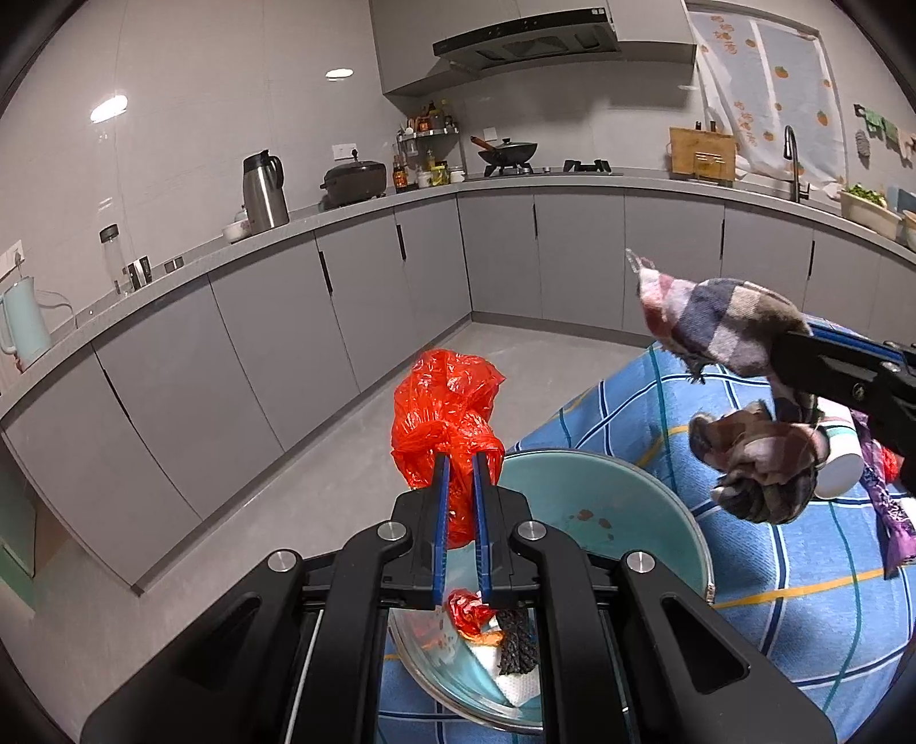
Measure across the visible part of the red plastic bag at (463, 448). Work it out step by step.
Actual size ≈ 4.9 cm
Endpoints: (391, 448), (504, 448)
Apparent size = 504 - 391 = 113 px
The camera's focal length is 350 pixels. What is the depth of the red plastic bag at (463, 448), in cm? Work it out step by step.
Distance = focal length * actual size / apparent size = 350 * 4.9 / 113 = 15.2 cm
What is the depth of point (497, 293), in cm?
179.0
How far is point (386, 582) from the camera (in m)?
0.066
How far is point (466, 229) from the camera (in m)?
1.676
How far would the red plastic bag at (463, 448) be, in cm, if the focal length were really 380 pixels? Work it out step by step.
Distance = focal length * actual size / apparent size = 380 * 4.9 / 113 = 16.5 cm
